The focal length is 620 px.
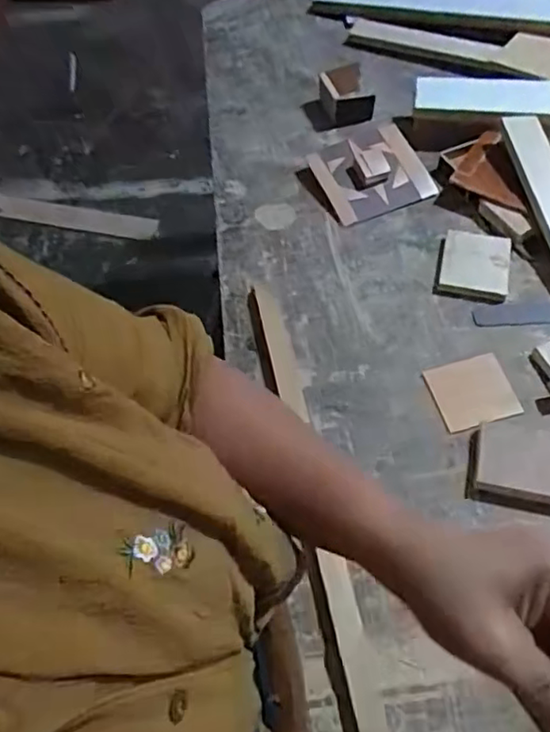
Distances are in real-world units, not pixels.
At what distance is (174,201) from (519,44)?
1.263m

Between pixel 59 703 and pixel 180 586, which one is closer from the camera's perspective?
pixel 59 703

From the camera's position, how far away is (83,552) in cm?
23.2

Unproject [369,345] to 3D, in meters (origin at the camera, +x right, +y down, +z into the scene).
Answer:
(0.094, -0.020, 0.607)

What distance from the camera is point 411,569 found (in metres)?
0.310

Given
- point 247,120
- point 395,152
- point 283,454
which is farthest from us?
point 247,120

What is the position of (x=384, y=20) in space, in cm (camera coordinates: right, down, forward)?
(16.1, -50.9, 87.6)

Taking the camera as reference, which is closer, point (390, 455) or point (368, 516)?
point (368, 516)

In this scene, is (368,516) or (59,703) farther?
(368,516)

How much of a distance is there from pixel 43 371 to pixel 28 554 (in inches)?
2.75

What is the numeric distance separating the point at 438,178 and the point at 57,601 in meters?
0.634

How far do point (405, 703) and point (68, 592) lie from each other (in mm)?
328

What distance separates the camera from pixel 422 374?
1.926ft

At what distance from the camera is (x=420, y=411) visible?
0.570 m

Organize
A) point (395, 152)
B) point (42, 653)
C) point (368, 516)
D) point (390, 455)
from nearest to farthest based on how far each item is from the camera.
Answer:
point (42, 653) → point (368, 516) → point (390, 455) → point (395, 152)

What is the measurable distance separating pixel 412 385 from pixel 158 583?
1.242 ft

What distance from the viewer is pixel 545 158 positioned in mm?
683

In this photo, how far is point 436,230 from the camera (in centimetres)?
67.2

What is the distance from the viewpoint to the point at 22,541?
0.706 feet

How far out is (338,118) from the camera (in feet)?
2.530

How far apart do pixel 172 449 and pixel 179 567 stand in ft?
0.175

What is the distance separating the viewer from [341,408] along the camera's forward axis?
0.579m

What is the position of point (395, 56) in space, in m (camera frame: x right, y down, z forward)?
(0.173, -0.444, 0.857)
